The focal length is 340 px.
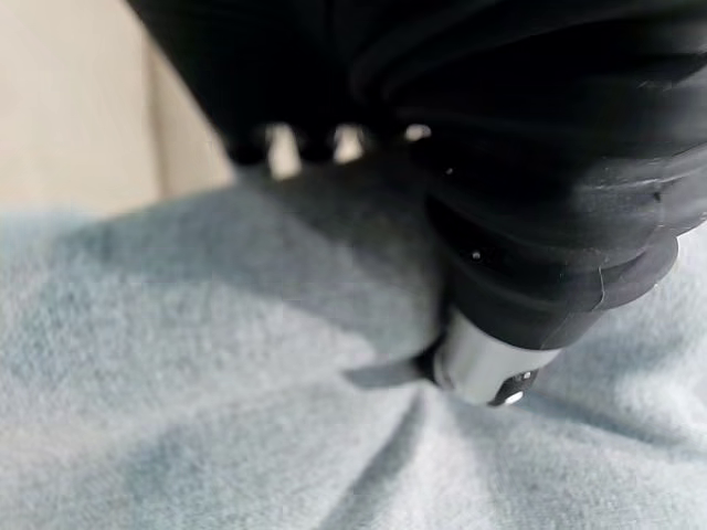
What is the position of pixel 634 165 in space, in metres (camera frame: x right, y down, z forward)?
(0.040, -0.017, 0.050)

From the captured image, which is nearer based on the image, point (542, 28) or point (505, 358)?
point (542, 28)

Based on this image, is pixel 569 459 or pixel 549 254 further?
pixel 569 459

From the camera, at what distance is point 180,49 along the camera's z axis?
0.067 m

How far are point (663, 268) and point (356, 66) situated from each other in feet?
0.223

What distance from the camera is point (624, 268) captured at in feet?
0.207

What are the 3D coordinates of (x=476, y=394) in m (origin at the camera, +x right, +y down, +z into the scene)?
(0.027, 0.026, 0.081)

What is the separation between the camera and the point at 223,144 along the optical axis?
0.301 feet

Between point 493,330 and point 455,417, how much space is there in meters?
0.041

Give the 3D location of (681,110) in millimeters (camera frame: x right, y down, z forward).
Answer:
(40, -22, 43)

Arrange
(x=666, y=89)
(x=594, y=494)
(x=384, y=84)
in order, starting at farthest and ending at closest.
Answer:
1. (x=594, y=494)
2. (x=384, y=84)
3. (x=666, y=89)

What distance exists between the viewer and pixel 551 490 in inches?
3.56

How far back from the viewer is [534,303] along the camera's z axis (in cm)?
6.2

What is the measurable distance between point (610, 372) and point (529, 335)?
42mm

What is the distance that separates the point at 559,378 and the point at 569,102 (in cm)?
7.4

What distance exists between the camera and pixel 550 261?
6.1cm

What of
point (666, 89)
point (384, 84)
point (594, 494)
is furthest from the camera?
point (594, 494)

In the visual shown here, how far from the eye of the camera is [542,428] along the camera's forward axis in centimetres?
9.8

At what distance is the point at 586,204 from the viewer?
5.4cm

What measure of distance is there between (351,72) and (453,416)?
3.46 inches

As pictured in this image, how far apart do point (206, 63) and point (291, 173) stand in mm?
28

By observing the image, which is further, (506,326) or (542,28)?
(506,326)

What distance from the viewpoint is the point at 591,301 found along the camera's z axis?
0.061 meters
